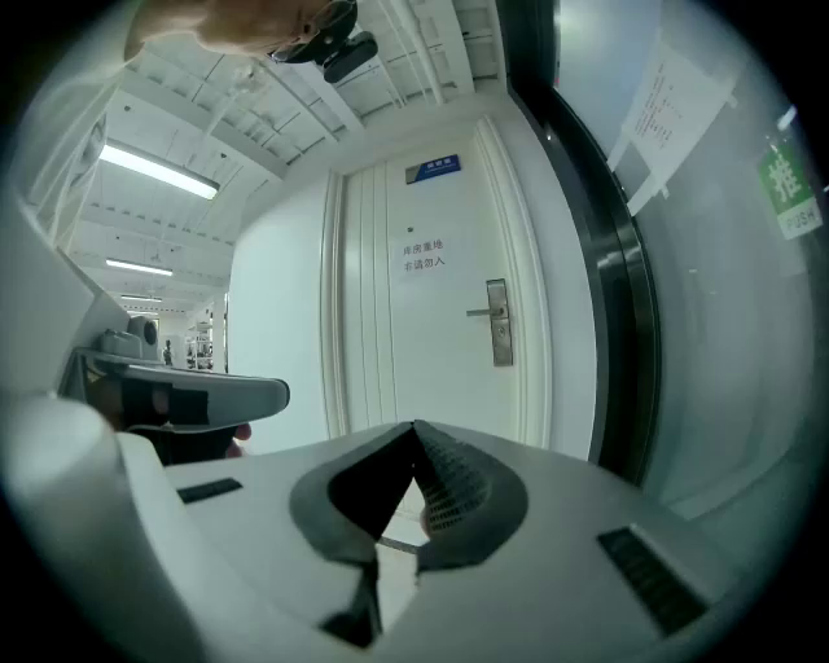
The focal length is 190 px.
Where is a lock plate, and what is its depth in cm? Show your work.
Location: (496, 323)
Edges: (496, 279), (504, 366)
Size in pixels = √((504 - 496)² + (366 - 279)²) = 87 px
Real size ≈ 33.3 cm
Depth = focal length · real size / size in pixels = 190 · 33.3 / 87 = 72.7 cm
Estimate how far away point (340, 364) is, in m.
0.93
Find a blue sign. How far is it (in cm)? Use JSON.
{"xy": [430, 167], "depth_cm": 83.9}
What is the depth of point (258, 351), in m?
1.19
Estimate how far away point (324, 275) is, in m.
0.97
